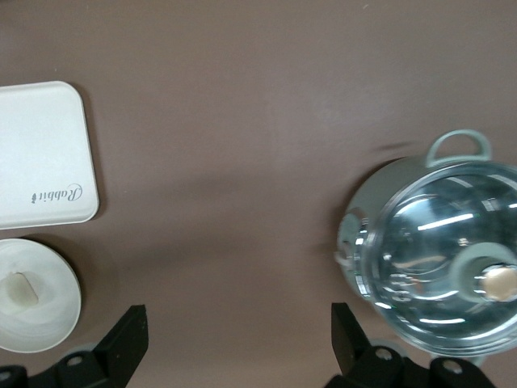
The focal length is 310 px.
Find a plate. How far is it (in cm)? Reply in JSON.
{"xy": [48, 310], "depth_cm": 52.8}
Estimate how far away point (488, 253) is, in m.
0.330
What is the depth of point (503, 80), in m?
0.459
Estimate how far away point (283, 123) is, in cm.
47.7
